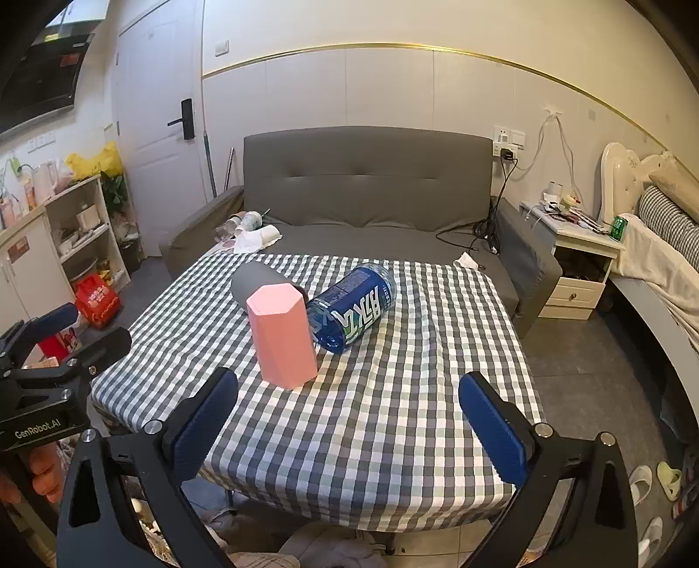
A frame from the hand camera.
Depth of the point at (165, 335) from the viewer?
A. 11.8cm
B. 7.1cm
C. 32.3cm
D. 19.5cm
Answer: C.
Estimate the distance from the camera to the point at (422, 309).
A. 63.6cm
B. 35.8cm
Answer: B.
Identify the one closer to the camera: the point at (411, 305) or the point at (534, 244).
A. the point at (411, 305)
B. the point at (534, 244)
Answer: A.
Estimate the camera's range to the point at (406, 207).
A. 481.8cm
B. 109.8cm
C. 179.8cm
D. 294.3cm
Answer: B.
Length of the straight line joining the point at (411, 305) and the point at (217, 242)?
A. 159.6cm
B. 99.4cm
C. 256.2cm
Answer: B.
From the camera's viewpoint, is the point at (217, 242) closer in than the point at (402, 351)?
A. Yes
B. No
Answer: B.
